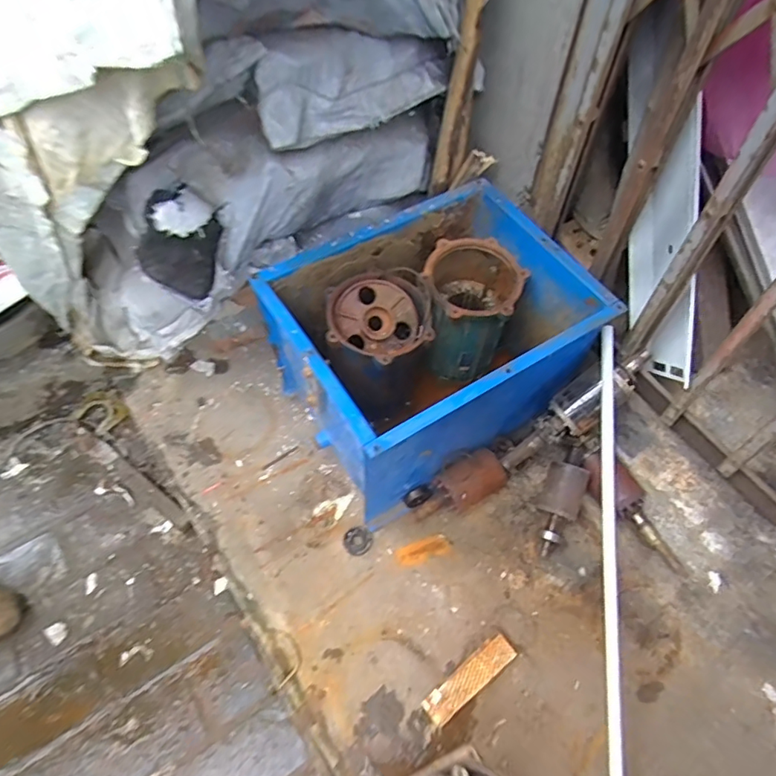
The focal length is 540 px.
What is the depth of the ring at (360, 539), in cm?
91.7
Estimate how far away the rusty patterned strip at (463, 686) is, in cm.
80.5
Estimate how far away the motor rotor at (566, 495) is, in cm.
91.1
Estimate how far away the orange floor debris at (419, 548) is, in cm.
91.1
